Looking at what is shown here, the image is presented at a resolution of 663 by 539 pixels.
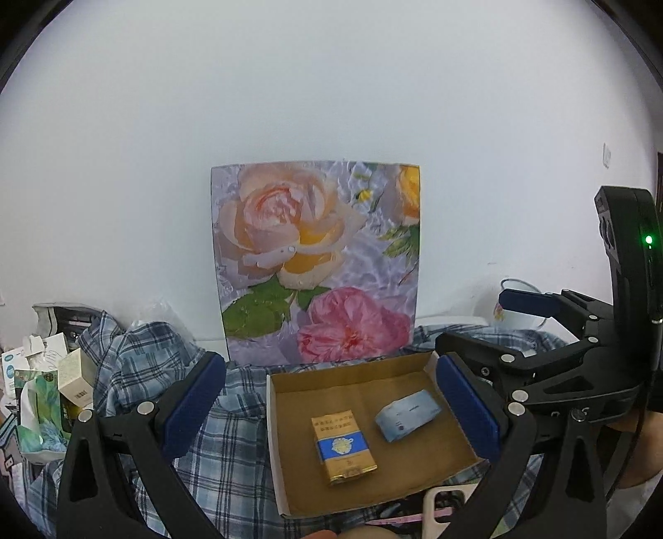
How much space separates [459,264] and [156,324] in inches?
21.90

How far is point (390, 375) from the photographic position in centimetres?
34.6

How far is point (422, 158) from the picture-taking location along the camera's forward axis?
0.357 metres

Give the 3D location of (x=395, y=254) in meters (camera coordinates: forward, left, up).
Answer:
(0.360, -0.092, 0.037)

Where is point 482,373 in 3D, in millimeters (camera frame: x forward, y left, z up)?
(105, -76, -47)

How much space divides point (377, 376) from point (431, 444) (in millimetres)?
127

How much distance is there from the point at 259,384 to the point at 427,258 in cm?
35.2

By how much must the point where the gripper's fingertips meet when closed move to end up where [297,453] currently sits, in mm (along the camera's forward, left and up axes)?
(111, 38, -164)

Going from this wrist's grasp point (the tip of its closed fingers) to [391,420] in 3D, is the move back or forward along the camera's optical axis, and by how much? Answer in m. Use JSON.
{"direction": "forward", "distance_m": 0.127}

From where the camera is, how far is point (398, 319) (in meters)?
0.385

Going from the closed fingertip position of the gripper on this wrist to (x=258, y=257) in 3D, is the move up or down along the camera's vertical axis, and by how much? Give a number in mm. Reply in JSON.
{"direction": "up", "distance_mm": 65}

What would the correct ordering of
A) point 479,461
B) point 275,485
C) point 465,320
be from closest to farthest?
point 275,485
point 479,461
point 465,320

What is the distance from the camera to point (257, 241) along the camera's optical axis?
328 millimetres

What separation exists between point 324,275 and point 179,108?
0.328 m

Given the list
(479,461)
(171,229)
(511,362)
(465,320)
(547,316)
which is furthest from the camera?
(465,320)

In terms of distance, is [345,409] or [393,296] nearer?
[345,409]

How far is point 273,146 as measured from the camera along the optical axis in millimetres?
310

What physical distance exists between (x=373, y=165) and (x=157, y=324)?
398 millimetres

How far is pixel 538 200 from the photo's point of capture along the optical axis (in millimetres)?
442

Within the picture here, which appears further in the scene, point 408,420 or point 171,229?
point 171,229

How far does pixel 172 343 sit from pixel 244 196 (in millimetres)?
243

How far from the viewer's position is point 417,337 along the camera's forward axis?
418mm

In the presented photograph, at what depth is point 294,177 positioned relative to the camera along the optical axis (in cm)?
31.6

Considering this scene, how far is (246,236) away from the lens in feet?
1.064

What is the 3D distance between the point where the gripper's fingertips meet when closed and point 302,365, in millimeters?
266

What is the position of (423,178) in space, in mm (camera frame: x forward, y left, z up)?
(374, -150, 165)

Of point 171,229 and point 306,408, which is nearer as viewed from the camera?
point 306,408
